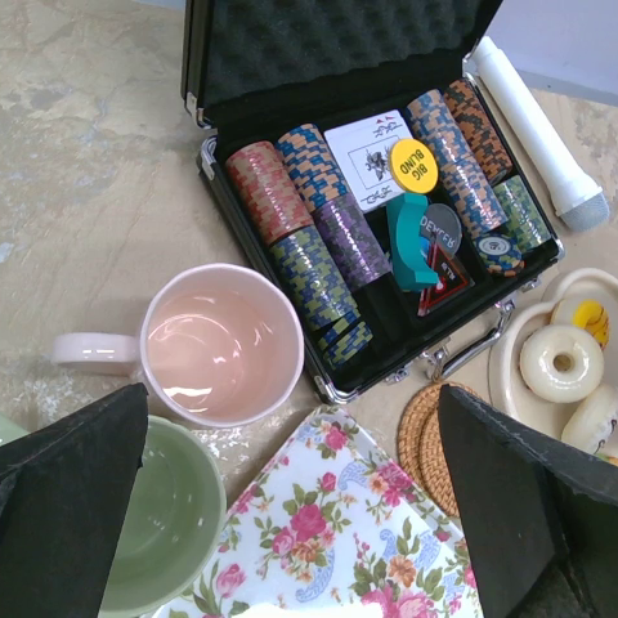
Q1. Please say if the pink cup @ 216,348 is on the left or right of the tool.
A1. left

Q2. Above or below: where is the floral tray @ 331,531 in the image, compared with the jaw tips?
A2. below

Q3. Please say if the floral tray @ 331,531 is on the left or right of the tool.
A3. right

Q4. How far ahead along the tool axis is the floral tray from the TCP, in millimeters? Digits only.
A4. 40

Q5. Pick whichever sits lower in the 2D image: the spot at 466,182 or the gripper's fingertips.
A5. the gripper's fingertips

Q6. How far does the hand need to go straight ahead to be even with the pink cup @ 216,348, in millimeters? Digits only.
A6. 130

